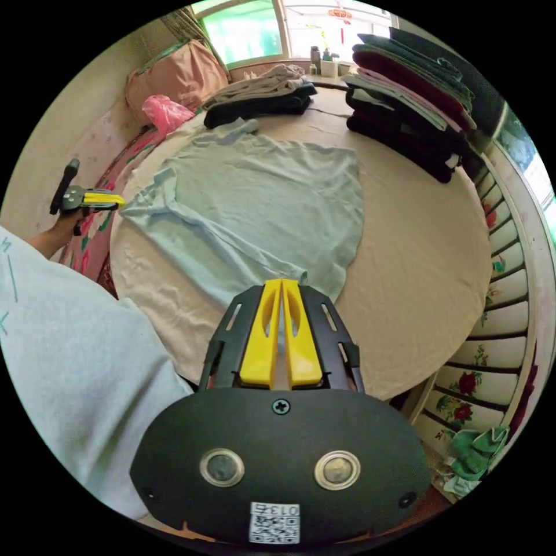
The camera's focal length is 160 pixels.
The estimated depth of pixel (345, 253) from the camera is 0.239 m.
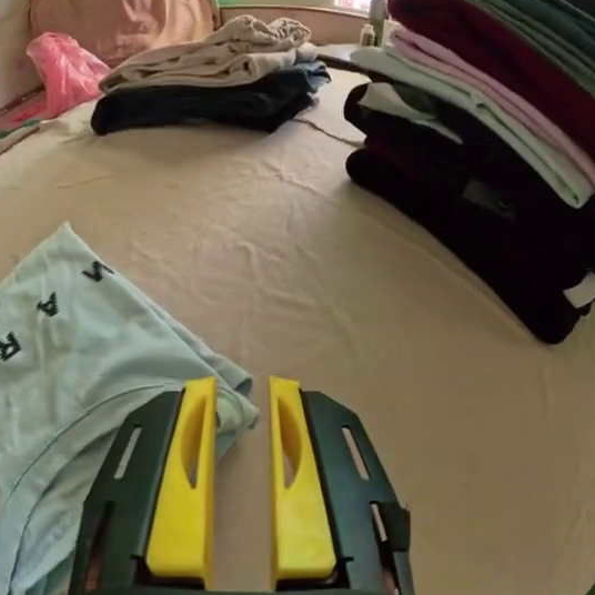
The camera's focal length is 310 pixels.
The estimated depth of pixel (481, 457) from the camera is 0.228 m.
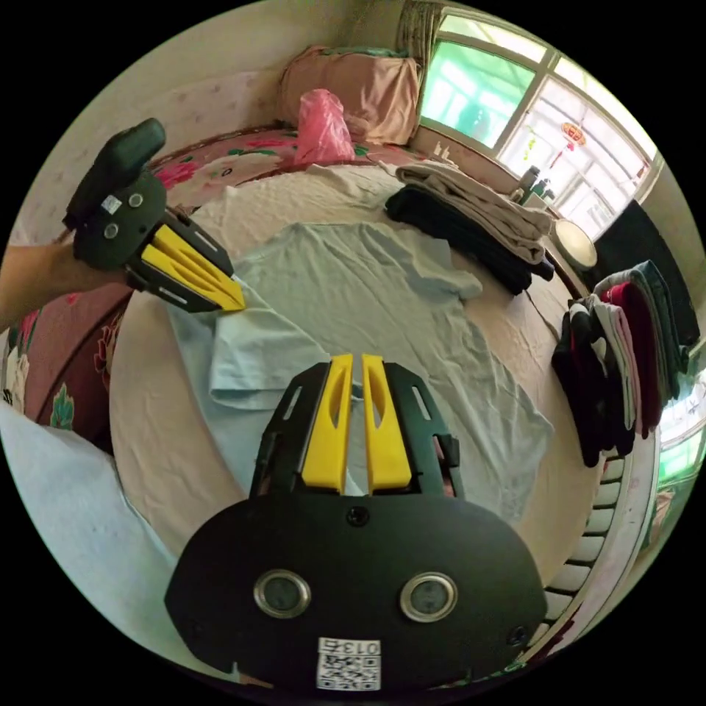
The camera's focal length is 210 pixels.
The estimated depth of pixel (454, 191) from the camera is 0.331 m.
